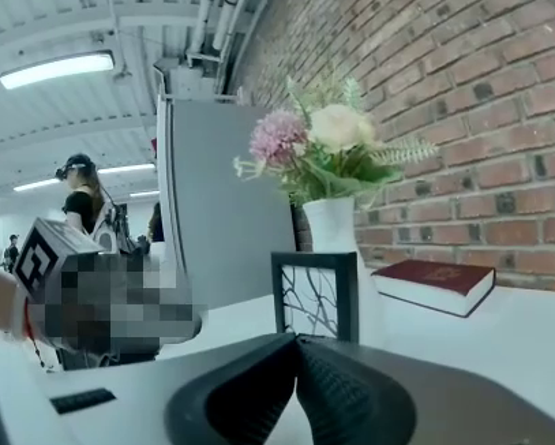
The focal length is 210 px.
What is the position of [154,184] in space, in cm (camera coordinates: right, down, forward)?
(-253.9, -77.7, 391.6)

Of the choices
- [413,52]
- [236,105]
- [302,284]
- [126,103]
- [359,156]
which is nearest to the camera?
[359,156]

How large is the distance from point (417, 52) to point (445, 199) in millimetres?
387

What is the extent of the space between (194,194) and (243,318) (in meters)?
0.552

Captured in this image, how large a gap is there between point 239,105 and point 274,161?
873 millimetres

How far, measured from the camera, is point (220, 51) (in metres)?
1.512

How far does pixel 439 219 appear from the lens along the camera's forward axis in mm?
407

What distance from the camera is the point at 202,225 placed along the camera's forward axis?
2.604 ft

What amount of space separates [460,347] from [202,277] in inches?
31.64

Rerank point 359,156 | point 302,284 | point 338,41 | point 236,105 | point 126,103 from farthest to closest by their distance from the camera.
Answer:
point 126,103, point 236,105, point 338,41, point 302,284, point 359,156

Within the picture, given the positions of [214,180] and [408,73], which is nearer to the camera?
[408,73]

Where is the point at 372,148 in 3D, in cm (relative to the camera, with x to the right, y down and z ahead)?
(8.7, -6.9, 17.1)

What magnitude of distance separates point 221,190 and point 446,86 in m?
0.812

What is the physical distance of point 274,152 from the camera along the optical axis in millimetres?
181

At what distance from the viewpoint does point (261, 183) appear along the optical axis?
2.977ft

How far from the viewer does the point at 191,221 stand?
779 millimetres

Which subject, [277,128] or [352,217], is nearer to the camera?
[277,128]

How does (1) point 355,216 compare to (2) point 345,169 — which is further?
(1) point 355,216

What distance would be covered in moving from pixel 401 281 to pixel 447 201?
0.741ft

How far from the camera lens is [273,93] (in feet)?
3.746

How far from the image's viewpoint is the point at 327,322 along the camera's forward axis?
0.182 m

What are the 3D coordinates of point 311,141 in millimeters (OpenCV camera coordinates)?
(29, -70, 169)

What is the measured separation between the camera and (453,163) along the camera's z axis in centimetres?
35.9
